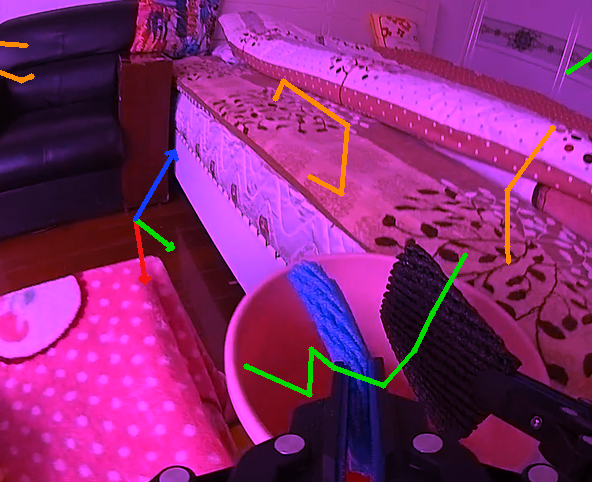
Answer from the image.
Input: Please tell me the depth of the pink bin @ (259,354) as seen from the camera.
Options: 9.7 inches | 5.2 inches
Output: 9.7 inches
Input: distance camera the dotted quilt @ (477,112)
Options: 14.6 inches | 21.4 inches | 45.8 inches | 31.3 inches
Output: 21.4 inches
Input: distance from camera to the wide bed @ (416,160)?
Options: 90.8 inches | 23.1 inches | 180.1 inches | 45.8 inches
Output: 23.1 inches
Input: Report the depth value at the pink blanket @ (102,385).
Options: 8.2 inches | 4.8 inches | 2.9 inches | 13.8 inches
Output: 8.2 inches
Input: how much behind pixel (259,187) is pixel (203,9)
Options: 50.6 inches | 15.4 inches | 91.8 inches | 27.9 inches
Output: 27.9 inches
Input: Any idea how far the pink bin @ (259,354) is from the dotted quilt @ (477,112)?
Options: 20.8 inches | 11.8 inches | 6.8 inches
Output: 20.8 inches
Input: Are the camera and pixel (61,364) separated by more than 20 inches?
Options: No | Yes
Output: No
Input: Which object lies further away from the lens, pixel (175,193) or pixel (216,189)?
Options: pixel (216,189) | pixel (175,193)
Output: pixel (175,193)
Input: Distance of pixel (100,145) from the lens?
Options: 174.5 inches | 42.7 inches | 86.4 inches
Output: 42.7 inches
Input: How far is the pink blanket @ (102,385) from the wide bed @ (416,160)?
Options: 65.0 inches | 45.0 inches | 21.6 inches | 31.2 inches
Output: 21.6 inches
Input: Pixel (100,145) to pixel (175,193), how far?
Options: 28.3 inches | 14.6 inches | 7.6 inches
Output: 14.6 inches
